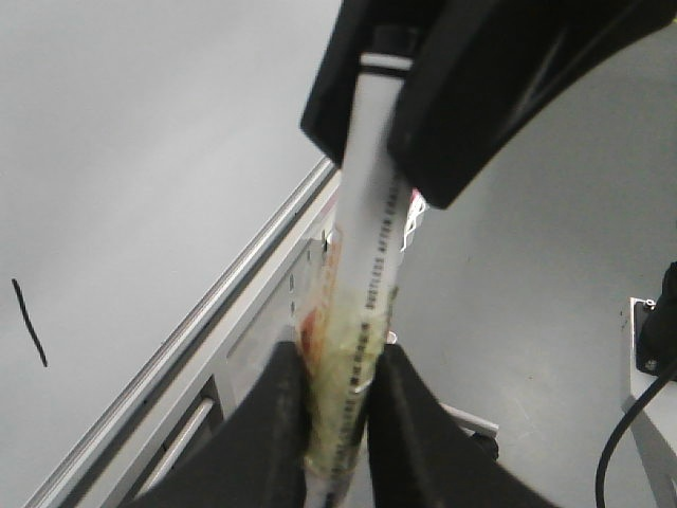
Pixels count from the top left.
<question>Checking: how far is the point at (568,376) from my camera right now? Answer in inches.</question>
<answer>53.6 in</answer>
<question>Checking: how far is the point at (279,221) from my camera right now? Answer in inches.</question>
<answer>16.9 in</answer>
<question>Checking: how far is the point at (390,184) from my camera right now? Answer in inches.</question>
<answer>3.6 in</answer>
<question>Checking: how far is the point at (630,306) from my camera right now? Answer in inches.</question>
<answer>20.2 in</answer>
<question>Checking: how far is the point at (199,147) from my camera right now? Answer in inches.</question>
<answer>12.0 in</answer>
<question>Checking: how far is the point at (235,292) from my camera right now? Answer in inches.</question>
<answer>16.5 in</answer>
